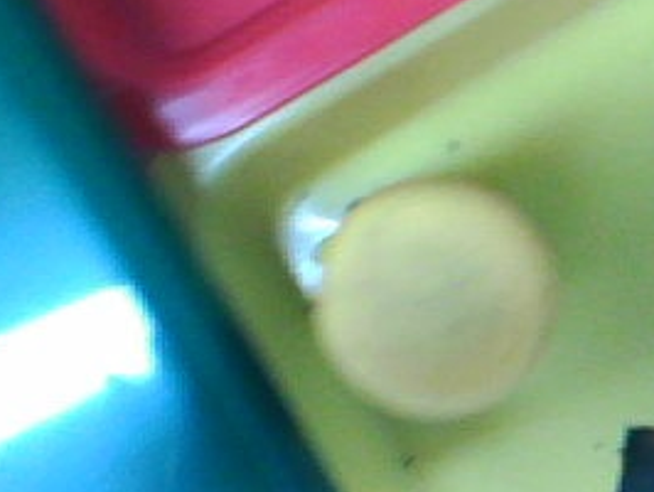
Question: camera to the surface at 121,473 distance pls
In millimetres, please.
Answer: 205

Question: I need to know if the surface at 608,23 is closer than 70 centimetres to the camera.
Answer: yes

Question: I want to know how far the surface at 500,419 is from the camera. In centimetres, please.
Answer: 27.0

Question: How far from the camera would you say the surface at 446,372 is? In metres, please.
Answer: 0.194

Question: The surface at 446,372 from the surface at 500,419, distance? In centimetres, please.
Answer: 8.0

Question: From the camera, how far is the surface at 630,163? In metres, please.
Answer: 0.266

